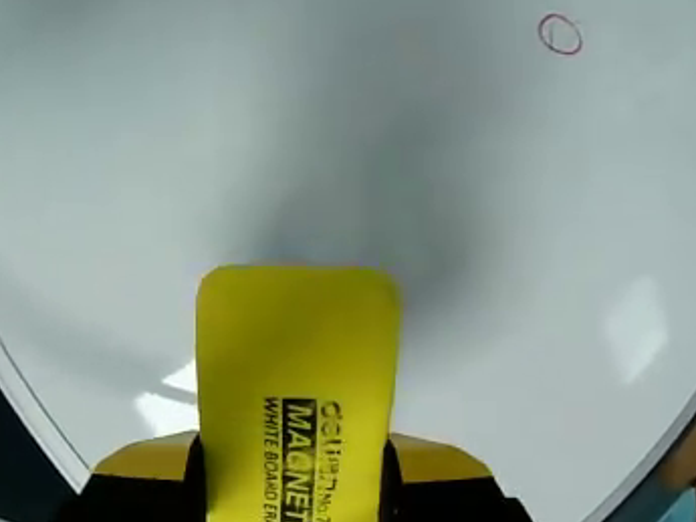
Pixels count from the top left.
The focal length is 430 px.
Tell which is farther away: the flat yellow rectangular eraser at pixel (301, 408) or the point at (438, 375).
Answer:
point at (438, 375)
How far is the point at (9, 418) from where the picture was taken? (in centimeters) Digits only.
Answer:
15.7
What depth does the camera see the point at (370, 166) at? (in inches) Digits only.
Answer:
7.1
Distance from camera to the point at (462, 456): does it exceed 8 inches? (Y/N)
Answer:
N
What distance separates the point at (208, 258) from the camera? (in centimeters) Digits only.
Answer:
17.0
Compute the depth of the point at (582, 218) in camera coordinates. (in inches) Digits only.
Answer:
7.8
